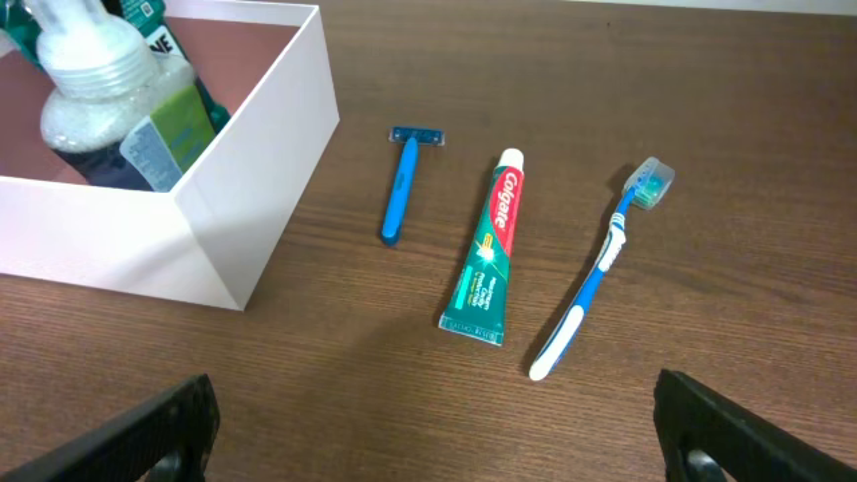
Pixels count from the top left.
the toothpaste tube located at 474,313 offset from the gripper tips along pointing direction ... 126mm
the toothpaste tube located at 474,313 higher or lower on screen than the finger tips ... higher
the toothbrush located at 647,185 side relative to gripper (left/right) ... right
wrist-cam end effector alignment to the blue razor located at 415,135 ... 9mm to the left, 4mm up
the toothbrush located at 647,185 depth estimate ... 294mm
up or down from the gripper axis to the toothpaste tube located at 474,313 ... down
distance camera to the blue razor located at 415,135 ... 340mm
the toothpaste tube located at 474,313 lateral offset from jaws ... 26mm to the right
